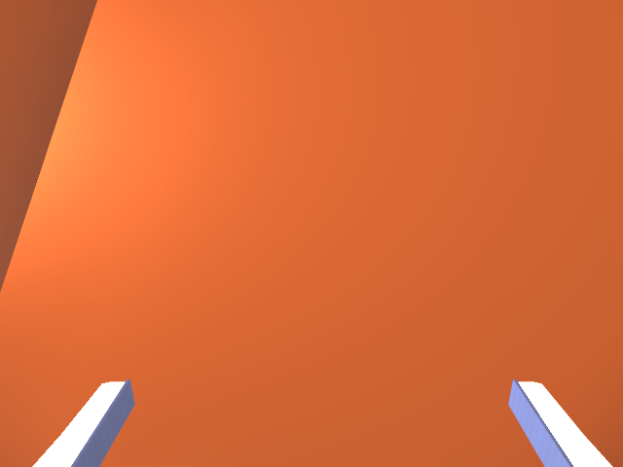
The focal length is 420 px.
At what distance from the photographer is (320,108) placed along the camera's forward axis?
12.3 centimetres

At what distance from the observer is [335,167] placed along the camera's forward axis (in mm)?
129

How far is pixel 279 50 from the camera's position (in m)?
0.12

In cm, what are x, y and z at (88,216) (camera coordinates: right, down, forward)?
(-7.4, -0.6, 13.8)

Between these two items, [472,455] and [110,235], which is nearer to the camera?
[110,235]

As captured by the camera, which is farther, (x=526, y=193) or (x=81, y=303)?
(x=81, y=303)

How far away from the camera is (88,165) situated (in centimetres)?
13.3

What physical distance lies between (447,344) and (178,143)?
11.2 centimetres

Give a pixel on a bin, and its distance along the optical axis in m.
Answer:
[314,229], 0.135 m

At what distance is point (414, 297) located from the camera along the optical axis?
0.14 meters

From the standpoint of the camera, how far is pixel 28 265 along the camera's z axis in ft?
0.48

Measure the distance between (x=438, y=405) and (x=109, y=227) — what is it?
13.3 centimetres

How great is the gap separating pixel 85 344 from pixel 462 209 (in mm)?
142

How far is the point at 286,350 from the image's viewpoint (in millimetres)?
150

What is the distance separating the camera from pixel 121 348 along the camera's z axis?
0.15 metres

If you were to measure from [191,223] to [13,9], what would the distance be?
69mm

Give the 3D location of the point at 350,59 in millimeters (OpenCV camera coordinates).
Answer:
(11, -50, 119)
